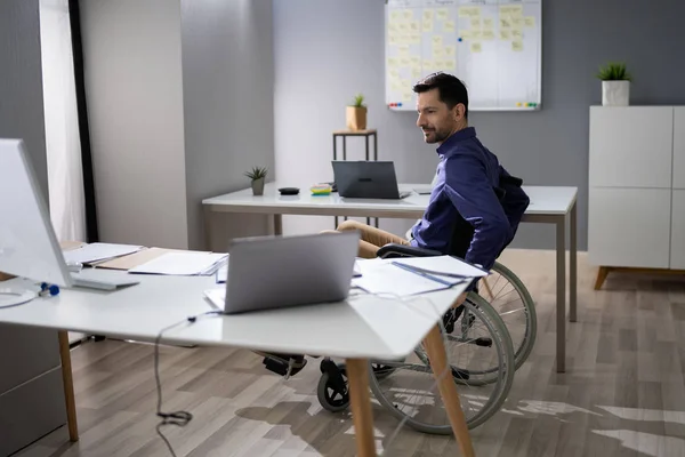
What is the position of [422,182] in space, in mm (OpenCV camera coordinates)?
(588, -338, 6801)

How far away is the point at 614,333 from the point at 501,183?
1.33 metres

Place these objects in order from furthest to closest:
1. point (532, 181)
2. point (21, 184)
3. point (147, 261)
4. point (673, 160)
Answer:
point (532, 181), point (673, 160), point (147, 261), point (21, 184)

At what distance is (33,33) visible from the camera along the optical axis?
11.1 feet

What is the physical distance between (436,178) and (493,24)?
313cm

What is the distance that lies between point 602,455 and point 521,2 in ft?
12.8

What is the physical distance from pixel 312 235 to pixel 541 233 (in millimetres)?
4581

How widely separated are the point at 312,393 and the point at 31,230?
176 centimetres

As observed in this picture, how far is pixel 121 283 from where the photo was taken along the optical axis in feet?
8.84

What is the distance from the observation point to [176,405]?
12.3 feet

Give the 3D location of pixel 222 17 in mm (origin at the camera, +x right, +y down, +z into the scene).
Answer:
(-643, -1125, 4973)

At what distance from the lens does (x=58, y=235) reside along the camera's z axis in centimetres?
459

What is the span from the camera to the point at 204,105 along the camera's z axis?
190 inches

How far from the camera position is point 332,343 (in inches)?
83.4

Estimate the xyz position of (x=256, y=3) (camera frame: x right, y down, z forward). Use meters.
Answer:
(-0.50, -1.31, 5.43)

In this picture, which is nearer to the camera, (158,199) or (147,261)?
(147,261)

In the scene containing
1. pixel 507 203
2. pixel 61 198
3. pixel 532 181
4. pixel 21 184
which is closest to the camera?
pixel 21 184

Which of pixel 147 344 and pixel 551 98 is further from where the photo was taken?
pixel 551 98

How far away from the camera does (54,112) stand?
4543mm

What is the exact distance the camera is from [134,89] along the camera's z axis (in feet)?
15.3

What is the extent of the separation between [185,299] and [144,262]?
56cm

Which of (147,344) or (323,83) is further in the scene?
(323,83)

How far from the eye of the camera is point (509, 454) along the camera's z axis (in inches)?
127
